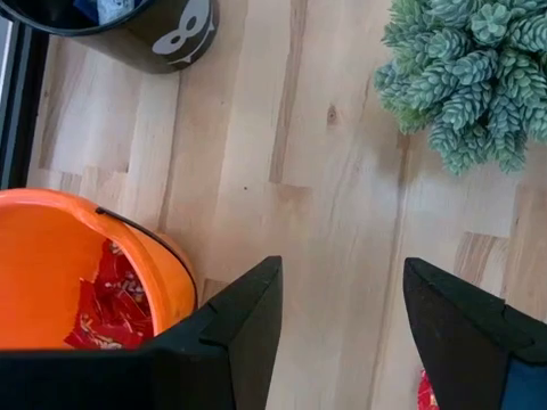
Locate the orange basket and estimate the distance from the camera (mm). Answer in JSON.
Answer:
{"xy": [47, 262], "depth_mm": 299}

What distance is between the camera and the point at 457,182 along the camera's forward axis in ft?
1.021

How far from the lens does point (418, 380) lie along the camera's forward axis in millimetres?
313

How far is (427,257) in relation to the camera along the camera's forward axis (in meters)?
0.314

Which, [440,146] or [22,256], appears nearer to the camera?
[440,146]

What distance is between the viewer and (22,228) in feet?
0.844

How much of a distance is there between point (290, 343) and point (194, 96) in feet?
0.795

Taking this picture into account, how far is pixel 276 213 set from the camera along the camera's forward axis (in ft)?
1.102

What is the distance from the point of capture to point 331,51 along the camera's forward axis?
33.0 centimetres

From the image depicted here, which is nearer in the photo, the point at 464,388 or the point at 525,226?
the point at 464,388

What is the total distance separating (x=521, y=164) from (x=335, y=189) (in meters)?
0.147

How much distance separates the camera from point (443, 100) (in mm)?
218

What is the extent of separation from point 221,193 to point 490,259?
24.7 cm

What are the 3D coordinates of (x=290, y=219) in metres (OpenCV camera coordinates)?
(0.016, 0.013, 0.334)

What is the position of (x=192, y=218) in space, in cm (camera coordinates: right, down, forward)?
(-7.4, 1.2, 34.8)

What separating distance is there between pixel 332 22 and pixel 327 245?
0.202 meters

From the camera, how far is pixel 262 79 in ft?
1.114

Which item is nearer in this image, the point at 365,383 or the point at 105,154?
the point at 365,383
